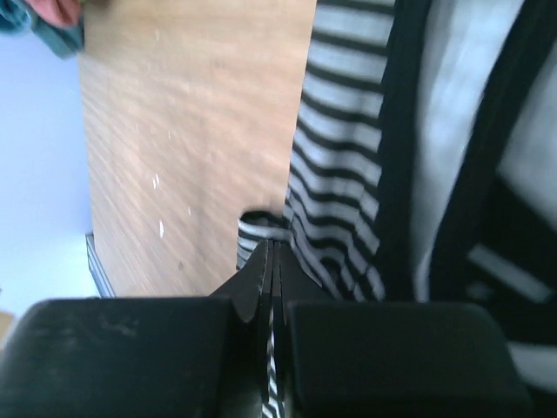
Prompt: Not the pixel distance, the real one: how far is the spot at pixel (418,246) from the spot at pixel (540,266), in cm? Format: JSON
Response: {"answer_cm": 3.0}

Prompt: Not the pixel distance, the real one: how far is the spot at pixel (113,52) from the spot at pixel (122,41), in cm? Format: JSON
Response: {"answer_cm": 3.7}

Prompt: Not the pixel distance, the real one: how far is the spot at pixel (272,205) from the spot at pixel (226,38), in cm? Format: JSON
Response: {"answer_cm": 8.9}

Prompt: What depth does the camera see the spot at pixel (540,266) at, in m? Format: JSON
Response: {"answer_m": 0.078}

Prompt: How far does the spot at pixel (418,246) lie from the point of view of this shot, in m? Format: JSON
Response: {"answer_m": 0.100}

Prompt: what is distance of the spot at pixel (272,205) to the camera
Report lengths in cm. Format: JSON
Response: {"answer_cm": 16.3}

